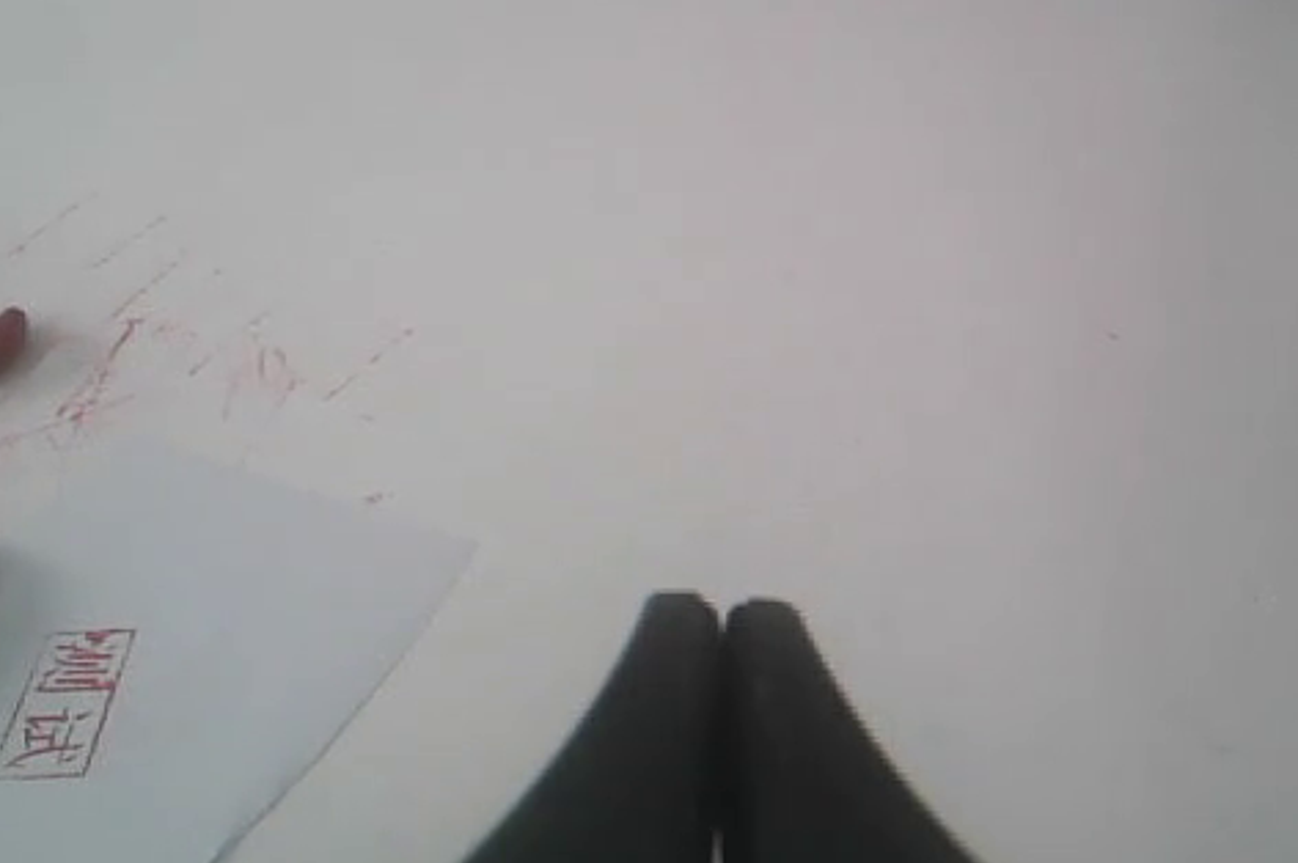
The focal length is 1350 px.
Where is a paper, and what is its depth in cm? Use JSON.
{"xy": [180, 636], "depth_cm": 31.5}
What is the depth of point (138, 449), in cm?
36.6
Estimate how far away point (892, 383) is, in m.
0.39
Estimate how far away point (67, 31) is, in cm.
56.6
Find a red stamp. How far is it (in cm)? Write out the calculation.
Location: (50, 735)
Endpoints: (36, 779), (90, 629)
Size in pixels = sqrt((90 - 36)^2 + (779 - 629)^2) = 159 px
True size: about 3.7 cm
Depth = focal length * true size / size in pixels = 1350 * 3.7 / 159 = 31.4 cm
